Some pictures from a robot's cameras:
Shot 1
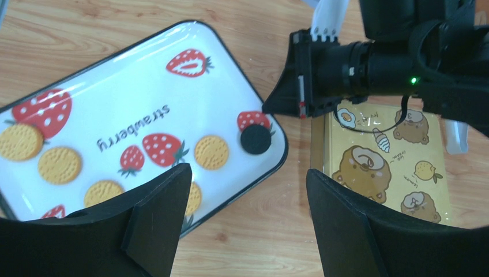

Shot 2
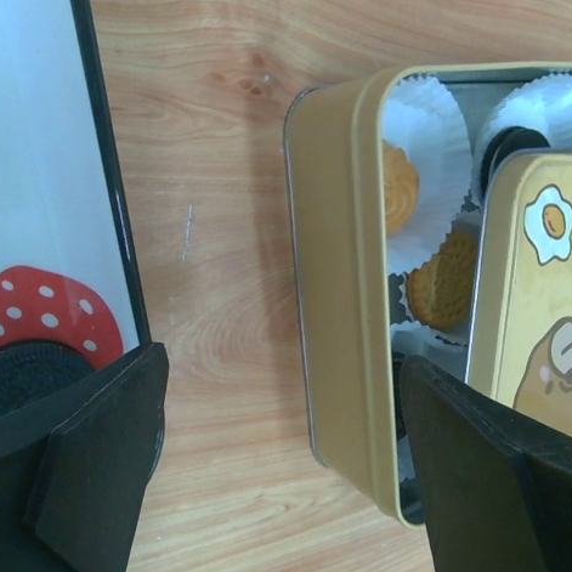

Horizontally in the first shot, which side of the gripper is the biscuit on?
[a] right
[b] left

b

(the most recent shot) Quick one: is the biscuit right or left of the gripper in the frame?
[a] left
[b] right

b

